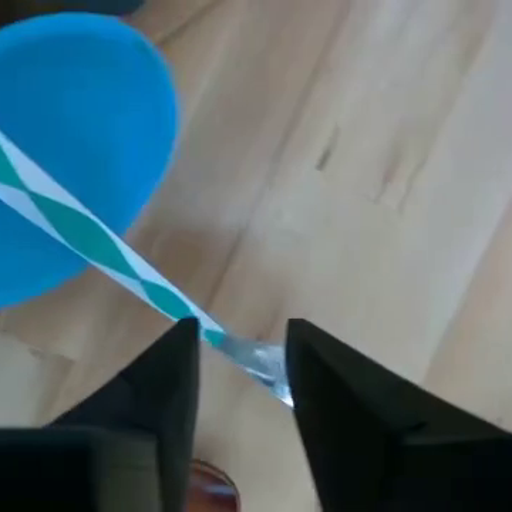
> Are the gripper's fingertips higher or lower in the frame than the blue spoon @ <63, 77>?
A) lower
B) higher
A) lower
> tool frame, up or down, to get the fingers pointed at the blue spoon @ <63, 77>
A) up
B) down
A) up
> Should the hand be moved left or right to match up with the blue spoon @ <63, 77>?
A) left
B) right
A) left
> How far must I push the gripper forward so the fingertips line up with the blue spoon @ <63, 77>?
1.3 cm.
